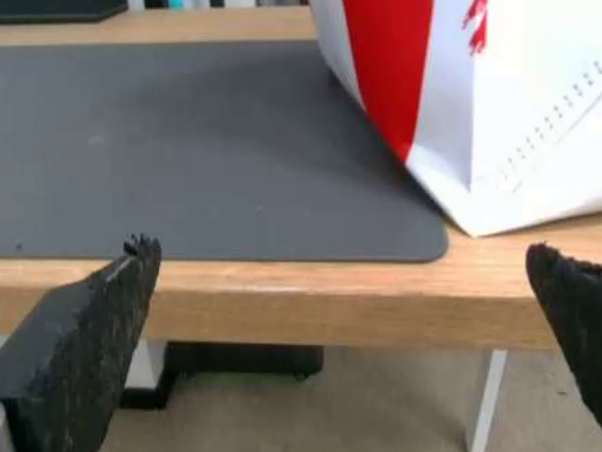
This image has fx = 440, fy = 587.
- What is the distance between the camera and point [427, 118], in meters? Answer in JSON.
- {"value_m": 0.230}
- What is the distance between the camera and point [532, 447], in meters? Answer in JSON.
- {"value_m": 1.052}
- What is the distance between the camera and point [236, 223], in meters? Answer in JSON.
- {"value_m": 0.252}
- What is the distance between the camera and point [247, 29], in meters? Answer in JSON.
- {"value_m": 0.641}
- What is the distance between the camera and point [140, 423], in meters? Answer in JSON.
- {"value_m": 1.120}
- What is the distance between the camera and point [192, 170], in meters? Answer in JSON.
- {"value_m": 0.304}
